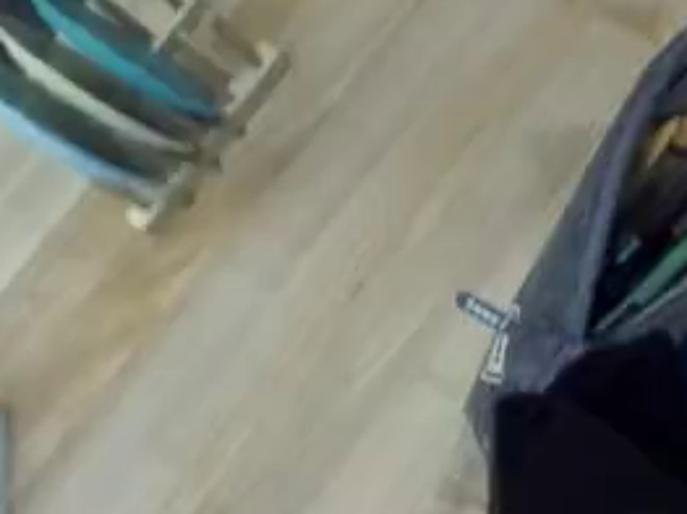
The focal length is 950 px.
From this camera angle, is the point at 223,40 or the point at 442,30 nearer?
the point at 442,30

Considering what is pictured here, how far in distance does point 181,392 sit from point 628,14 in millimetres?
321

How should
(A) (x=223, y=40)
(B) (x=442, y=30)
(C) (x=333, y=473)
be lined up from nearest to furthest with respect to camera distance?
(C) (x=333, y=473) < (B) (x=442, y=30) < (A) (x=223, y=40)

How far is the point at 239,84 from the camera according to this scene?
55.4 cm

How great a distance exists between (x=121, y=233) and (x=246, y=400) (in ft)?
0.419

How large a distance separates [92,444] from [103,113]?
0.190 m

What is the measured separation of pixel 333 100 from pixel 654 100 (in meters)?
0.199

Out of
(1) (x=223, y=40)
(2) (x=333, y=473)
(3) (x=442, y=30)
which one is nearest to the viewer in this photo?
(2) (x=333, y=473)

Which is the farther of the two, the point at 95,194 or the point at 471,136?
the point at 95,194

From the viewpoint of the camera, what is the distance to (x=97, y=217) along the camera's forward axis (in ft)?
1.912

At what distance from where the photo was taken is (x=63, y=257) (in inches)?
22.99

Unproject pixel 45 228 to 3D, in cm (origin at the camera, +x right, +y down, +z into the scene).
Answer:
(-17.3, -1.6, 59.2)

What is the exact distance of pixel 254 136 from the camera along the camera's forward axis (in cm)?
56.2

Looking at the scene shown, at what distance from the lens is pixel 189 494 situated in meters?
0.526

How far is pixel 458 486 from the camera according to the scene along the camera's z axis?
480 millimetres

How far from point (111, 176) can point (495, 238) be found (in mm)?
196

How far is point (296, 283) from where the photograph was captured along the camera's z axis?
0.533 m

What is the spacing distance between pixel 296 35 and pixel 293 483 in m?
0.256

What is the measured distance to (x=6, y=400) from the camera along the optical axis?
57.5cm

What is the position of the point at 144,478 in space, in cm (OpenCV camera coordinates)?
(-10.7, 12.2, 53.7)

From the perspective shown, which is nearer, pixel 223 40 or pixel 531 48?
pixel 531 48

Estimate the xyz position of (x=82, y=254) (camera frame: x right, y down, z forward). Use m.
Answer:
(-0.150, -0.001, 0.580)

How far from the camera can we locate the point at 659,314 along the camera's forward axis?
395mm
